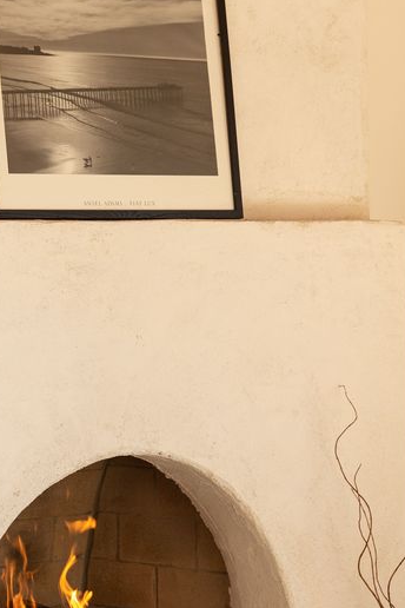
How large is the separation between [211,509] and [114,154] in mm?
924

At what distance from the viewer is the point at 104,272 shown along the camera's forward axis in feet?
10.9

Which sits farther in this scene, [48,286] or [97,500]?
[97,500]

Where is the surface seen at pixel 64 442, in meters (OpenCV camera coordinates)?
(-0.31, 0.31, 3.28)

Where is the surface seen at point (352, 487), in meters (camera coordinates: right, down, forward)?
(0.37, 0.45, 3.67)

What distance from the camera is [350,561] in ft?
12.1

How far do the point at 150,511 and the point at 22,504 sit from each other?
760 millimetres

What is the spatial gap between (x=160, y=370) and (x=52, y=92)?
0.69 meters

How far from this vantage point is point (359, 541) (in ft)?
12.1

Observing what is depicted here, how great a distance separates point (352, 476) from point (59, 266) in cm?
96

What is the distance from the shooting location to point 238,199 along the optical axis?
358 cm

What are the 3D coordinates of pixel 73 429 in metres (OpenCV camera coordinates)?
(-0.29, 0.28, 3.29)

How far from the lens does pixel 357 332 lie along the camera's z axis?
12.1 feet

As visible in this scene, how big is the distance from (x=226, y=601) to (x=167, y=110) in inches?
50.3

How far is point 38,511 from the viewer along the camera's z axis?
3883 millimetres

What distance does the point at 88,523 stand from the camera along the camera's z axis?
399 cm

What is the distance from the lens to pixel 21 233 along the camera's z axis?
126 inches

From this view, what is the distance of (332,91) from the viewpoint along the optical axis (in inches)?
150

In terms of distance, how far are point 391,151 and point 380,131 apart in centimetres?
7

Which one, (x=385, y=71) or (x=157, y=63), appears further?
(x=385, y=71)
